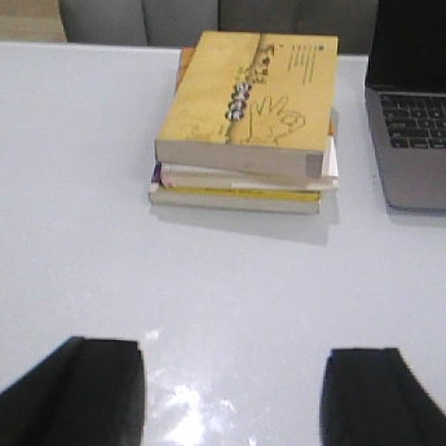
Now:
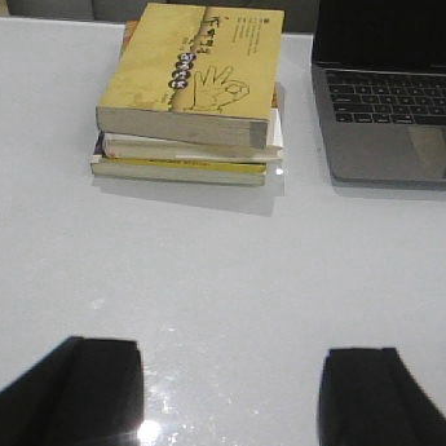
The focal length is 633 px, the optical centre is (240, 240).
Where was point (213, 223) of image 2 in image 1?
[269, 252]
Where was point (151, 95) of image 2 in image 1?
[208, 126]
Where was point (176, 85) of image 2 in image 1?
[232, 117]
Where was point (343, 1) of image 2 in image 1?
[398, 25]
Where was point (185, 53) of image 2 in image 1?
[241, 83]
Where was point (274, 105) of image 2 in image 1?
[329, 133]
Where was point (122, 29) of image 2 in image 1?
[177, 55]
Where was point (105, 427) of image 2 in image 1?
on the gripper
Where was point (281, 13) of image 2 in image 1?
[335, 39]
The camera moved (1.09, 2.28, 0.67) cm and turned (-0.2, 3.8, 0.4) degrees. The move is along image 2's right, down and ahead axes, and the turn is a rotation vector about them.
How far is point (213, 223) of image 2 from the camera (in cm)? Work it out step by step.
In image 1: (269, 252)
Lens distortion: small
Without the rotation = (269, 252) rotated by (0.2, -3.8, -0.4) degrees = (227, 250)
Shift in y = 250 − 223 = 27 px
Pixels from centre = 250 − 240 = 10 px
Depth = (focal length × move down − pixels from centre × move ahead) ÷ shift = (633 × 2.28 − 10 × 0.67) ÷ 27 = (1443.24 − 6.7) ÷ 27 = 1436.54 ÷ 27 = 53.2 cm
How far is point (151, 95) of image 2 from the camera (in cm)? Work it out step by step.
In image 1: (208, 126)
Lens distortion: small
Without the rotation = (208, 126) rotated by (0.2, -3.8, -0.4) degrees = (165, 123)
Shift in y = 123 − 95 = 28 px
Pixels from centre = 123 − 240 = -117 px
Depth = (focal length × move down − pixels from centre × move ahead) ÷ shift = (633 × 2.28 − (-117) × 0.67) ÷ 28 = (1443.24 − (-78.39)) ÷ 28 = 1521.63 ÷ 28 = 54.3 cm
